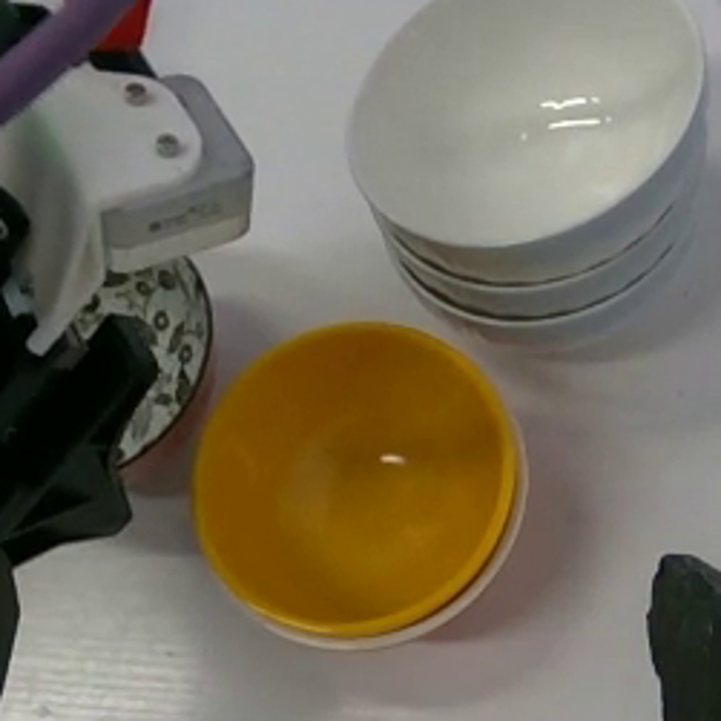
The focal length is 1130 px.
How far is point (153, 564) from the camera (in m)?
0.460
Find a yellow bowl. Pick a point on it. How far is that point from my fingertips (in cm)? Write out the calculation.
Where the fingertips would meet: at (323, 577), depth ≈ 14.9 cm
Yellow bowl: at (357, 472), depth ≈ 41.9 cm
Forward = object depth − fingertip depth = 41.9 − 14.9 = 27.0 cm
Right of the fingertips ≈ 0.3 cm
Down from the fingertips ≈ -0.5 cm
Total distance = √(forward² + right² + down²) = √(27.0² + 0.3² + (-0.5)²) = 27.0 cm
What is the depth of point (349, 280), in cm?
49.1
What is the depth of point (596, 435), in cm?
43.6
